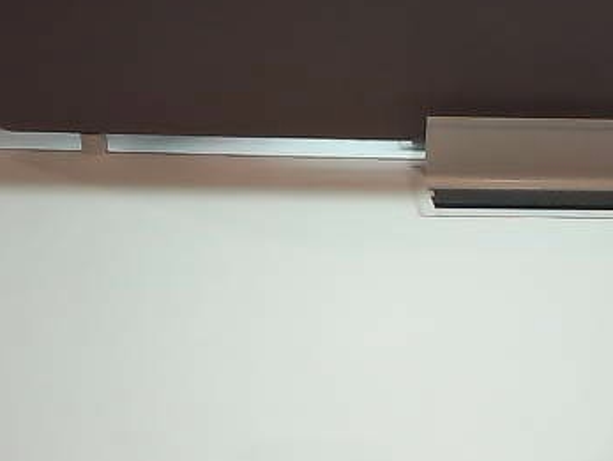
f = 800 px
1. How far back is pixel (x=101, y=322) relative to pixel (x=516, y=447), as seen by the camera?
(A) 2 inches (B) 5 inches (C) 3 inches (D) 8 inches
(B)
2. How far back is pixel (x=13, y=39) relative to pixel (x=2, y=375), as seen by the camera?
(A) 6 inches (B) 13 inches
(B)
3. How far back is pixel (x=76, y=64) relative to pixel (x=461, y=325), as seen by the camera?
(A) 75 inches (B) 40 inches (C) 21 inches (D) 11 inches
(D)
4. Depth estimate for pixel (x=373, y=384), please.
(A) 25 inches (B) 17 inches
(B)
